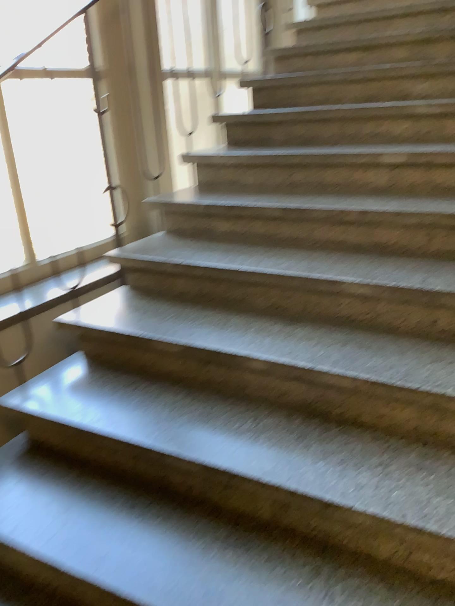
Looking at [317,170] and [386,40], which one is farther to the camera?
[386,40]

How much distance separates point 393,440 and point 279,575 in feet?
1.52

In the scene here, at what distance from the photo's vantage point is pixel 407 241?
1820 mm

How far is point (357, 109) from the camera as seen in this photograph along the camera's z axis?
2.40 meters

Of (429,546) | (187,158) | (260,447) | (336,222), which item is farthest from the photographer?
(187,158)

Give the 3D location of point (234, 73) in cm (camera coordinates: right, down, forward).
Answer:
(5, -143, 323)

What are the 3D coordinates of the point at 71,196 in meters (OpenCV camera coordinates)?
(-0.73, -0.47, 2.36)

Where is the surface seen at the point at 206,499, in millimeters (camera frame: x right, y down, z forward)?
(-54, 547, 1357)

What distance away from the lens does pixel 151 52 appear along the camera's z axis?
2.57m

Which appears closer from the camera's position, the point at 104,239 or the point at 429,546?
the point at 429,546

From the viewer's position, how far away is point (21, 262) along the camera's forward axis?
225 cm

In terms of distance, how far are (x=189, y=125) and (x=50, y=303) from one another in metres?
1.60

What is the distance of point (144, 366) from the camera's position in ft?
5.75

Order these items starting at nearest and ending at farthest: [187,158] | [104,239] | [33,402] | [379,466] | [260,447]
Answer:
[379,466] → [260,447] → [33,402] → [187,158] → [104,239]

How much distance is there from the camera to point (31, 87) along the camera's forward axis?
2.19 m

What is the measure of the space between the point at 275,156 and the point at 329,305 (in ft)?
2.86

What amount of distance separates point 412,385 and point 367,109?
159cm

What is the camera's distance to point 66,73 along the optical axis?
1.74m

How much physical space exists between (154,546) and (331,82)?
2451mm

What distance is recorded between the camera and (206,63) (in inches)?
141

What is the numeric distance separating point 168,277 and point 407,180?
3.37 ft

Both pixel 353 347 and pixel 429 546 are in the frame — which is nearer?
pixel 429 546

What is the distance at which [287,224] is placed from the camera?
2020mm
